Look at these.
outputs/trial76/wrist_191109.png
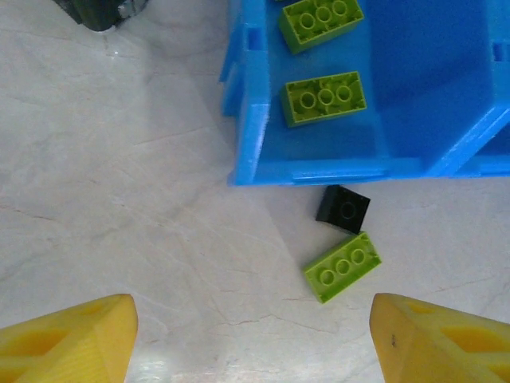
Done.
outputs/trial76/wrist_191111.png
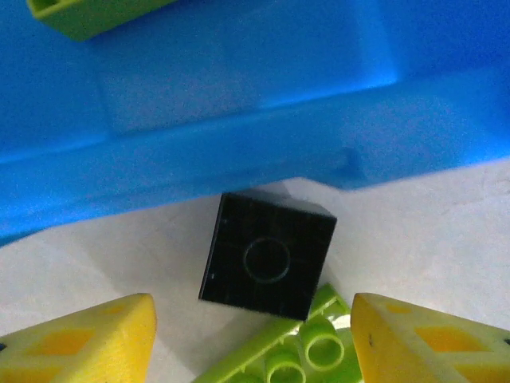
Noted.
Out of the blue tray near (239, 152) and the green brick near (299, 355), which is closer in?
the blue tray
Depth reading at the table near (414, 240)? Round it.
4 inches
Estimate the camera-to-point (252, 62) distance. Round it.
4 inches
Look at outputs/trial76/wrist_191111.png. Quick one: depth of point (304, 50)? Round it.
4 inches
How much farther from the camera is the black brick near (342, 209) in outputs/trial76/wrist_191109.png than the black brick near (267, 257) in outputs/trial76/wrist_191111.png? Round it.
6 inches
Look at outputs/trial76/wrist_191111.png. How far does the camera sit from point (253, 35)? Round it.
4 inches
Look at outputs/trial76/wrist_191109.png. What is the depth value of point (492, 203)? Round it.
12 inches
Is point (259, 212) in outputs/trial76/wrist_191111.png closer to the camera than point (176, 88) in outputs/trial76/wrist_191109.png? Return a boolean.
true
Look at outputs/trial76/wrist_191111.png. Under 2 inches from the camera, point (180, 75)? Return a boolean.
false
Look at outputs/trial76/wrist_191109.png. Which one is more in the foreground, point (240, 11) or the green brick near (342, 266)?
point (240, 11)
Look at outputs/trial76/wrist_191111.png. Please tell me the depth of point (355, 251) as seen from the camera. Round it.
4 inches
